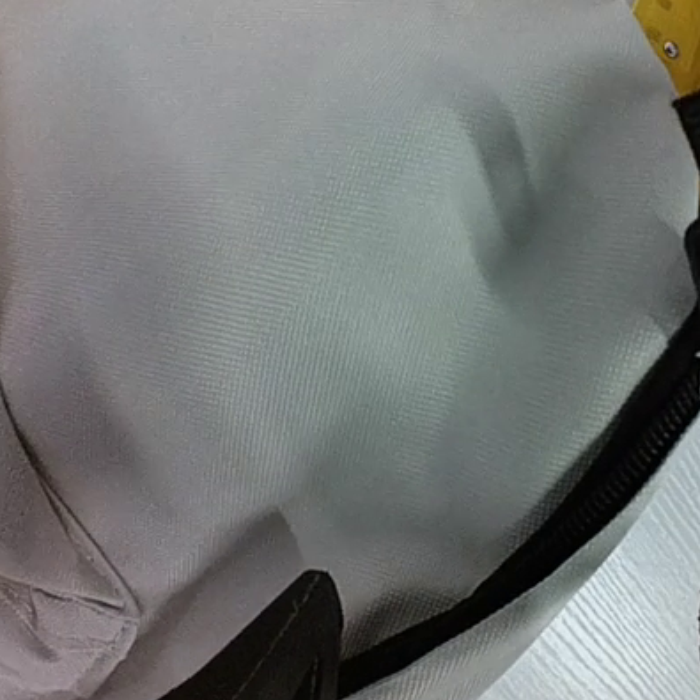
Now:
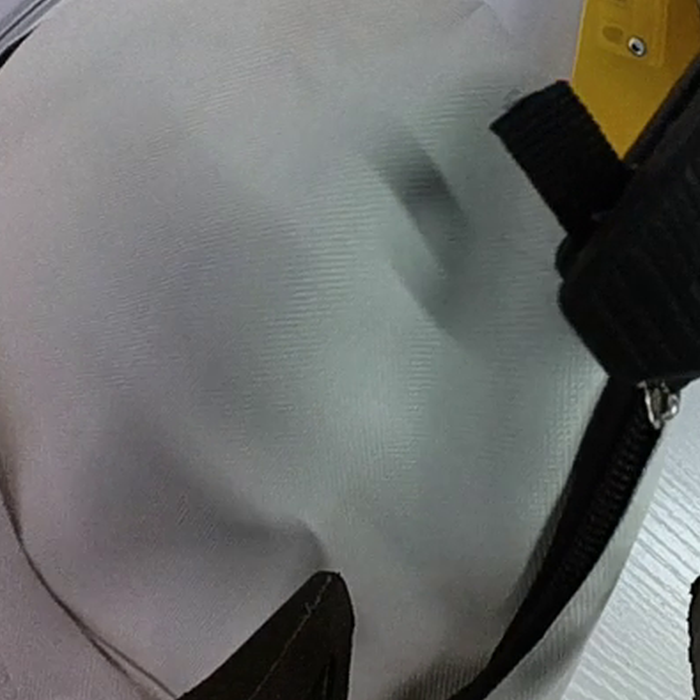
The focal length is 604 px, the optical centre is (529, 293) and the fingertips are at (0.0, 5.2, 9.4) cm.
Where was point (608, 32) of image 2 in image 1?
[650, 32]
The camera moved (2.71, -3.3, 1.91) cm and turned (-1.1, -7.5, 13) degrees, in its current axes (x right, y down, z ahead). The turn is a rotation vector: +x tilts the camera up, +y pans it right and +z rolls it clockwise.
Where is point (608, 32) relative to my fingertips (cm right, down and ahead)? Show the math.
Match in image 1: (650, 32)
Lens distortion: significant, but it mostly cancels in the depth
Without the rotation = (650, 32) rotated by (1.1, 7.5, -13) degrees = (669, -20)
Parallax in x = 669 - 608 = 61 px
Pixels from centre = 669 - 529 = 140 px
Depth = (focal length × move right - pixels from centre × move ahead) / parallax = (604 × 2.71 - 140 × 1.91) / 61 = (1636.84 - 267.4) / 61 = 1369.44 / 61 = 22.4 cm
Right of the camera ≈ 3.2 cm
Down from the camera ≈ -10.4 cm
From the fingertips = (right, down, depth) - fingertips = (3.2, -10.4, 22.4) - (0.0, 5.2, 9.4) = (3.2, -15.6, 13.0) cm
Is that point where the fingertips would close? no
